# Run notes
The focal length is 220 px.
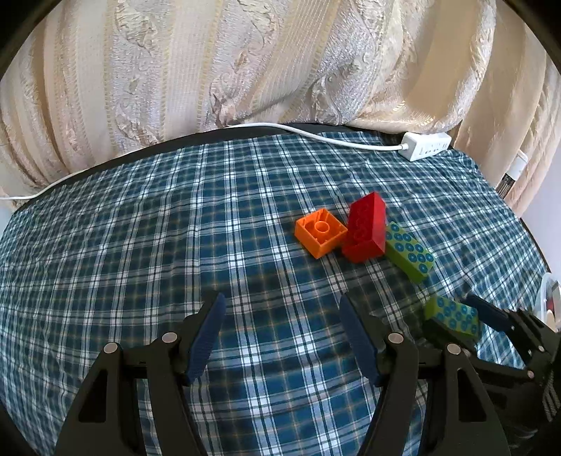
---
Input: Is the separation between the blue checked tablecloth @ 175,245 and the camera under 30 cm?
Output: yep
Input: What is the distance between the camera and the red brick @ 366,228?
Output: 16.4 cm
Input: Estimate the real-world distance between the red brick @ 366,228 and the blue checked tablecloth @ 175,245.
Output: 16.9 cm
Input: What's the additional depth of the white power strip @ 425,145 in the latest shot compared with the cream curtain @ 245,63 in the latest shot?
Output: 5.8 cm
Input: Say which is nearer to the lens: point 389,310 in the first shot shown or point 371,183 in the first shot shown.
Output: point 389,310 in the first shot shown
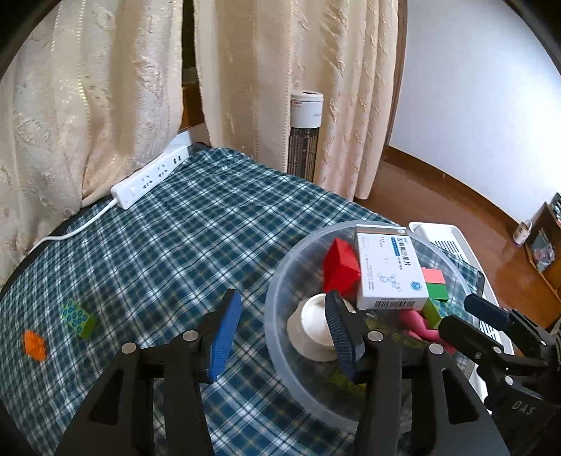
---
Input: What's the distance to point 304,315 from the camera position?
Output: 17.0 cm
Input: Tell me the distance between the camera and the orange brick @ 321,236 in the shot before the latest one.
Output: 17.4 cm
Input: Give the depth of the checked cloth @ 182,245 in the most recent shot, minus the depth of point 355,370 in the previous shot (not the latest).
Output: 13.4 cm
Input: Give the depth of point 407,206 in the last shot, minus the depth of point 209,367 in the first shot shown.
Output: 146.1 cm
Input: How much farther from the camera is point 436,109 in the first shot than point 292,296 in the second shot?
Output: 4.5 cm
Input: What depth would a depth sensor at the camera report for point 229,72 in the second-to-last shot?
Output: 24.1 cm
